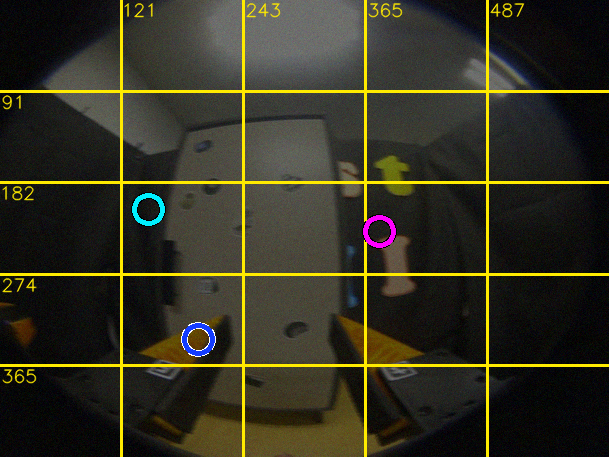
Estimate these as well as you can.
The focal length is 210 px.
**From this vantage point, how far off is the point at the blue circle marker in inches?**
3.8 inches

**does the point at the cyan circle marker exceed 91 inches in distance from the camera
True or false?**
false

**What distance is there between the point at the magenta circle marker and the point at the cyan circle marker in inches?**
53.3 inches

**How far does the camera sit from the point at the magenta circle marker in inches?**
37.4 inches

